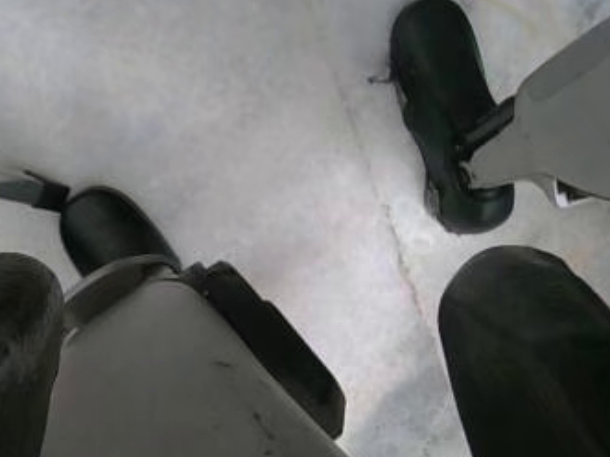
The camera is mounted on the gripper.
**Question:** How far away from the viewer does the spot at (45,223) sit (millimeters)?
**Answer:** Maybe 549mm.

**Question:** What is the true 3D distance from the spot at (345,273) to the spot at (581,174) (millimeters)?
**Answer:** About 243mm apart.

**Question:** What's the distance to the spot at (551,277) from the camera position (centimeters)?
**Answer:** That's 9.4cm.

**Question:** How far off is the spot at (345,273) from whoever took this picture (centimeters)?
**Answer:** About 62.7cm.

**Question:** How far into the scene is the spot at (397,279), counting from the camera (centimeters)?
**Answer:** 64.2cm, roughly.

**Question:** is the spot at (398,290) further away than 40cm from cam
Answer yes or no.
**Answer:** Yes

